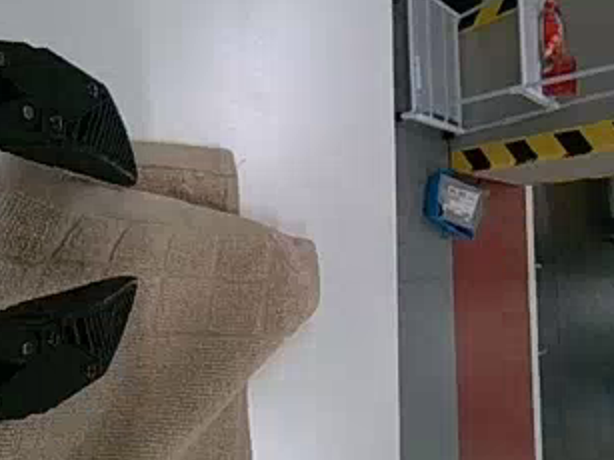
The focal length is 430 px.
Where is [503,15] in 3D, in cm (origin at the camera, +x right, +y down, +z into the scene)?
(82.0, -90.4, 184.6)

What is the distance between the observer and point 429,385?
1853 millimetres

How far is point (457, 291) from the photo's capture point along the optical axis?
207.5cm

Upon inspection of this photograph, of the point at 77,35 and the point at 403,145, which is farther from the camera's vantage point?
the point at 403,145

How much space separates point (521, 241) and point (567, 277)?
79.7cm

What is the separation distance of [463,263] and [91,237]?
82.40 inches

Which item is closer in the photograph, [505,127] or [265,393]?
[265,393]

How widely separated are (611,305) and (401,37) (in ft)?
10.820

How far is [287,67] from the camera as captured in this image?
0.310 meters

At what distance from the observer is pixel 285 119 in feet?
1.006

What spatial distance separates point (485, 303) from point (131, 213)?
230.4 cm

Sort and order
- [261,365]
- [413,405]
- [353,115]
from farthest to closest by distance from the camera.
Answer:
1. [413,405]
2. [353,115]
3. [261,365]

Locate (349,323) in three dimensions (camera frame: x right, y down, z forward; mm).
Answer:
(32, 72, 338)

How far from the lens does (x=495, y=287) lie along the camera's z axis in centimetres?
235.7

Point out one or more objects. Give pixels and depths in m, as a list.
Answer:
- towel (193, 283): 0.253 m

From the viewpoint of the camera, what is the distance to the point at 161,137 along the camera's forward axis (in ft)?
0.808

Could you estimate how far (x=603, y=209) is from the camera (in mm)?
3768

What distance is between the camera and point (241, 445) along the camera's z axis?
26.7 centimetres
